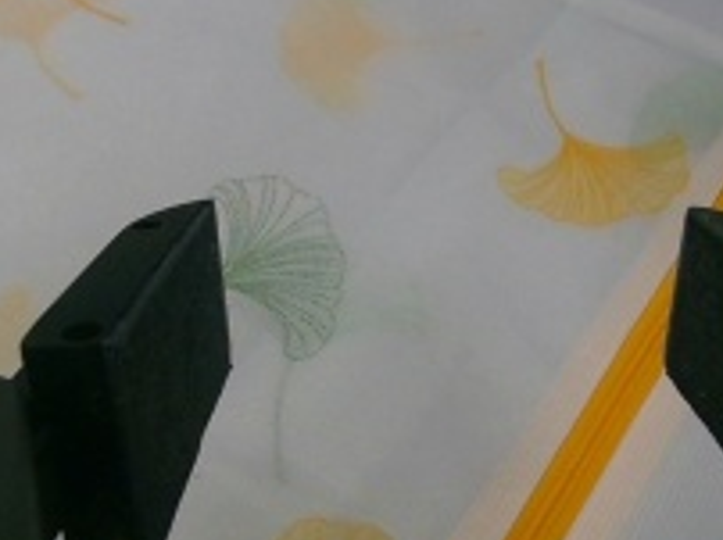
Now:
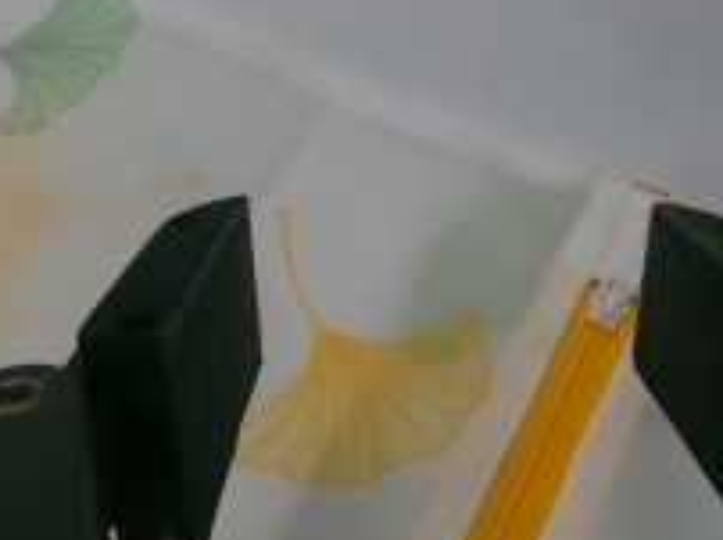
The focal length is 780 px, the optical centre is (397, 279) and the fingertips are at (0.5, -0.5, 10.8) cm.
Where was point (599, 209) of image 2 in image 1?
out of view
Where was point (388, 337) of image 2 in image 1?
[615, 145]
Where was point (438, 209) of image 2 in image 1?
[649, 74]
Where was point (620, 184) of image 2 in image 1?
out of view
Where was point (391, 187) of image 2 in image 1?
[616, 57]
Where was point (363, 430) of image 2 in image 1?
[598, 195]
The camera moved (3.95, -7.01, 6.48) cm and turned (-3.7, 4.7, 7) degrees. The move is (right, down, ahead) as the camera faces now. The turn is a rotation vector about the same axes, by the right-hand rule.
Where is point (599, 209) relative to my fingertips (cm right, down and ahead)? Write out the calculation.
Same point in image 1: out of view, so can't triangulate
Estimated depth ≈ 17.1 cm
Right of the camera = (x − centre x) × depth / focal length = (599 − 397) × 17.1 / 780 = 4.4 cm
Down from the camera = (y − centre y) × depth / focal length = (209 − 279) × 17.1 / 780 = -1.5 cm
Offset = (right, down, depth) − fingertips = (4.4, -1.5, 17.1) − (0.5, -0.5, 10.8) = (3.9, -1.0, 6.3) cm
Is that point where the fingertips would close? no
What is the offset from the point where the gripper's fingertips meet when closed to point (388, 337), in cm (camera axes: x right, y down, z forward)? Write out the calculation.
Same point in image 1: (615, 145)
Lens distortion: small
Without the rotation = (615, 145) rotated by (3.7, -4.7, -7) degrees = (529, 74)
Shift in y = 74 − 337 = -263 px
Pixels from centre = 74 − 279 = -205 px
Depth = (focal length × move down − pixels from centre × move ahead) / shift = (780 × (-7.01) − (-205) × 6.48) / (-263) = (-5467.8 − (-1328.4)) / (-263) = -4139.4 / (-263) = 15.7 cm
Right of the camera = (x − centre x) × depth / focal length = (388 − 397) × 15.7 / 780 = -0.2 cm
Down from the camera = (y − centre y) × depth / focal length = (337 − 279) × 15.7 / 780 = 1.2 cm
Offset = (right, down, depth) − fingertips = (-0.2, 1.2, 15.7) − (0.5, -0.5, 10.8) = (-0.7, 1.7, 4.9) cm
Is that point where the fingertips would close? no
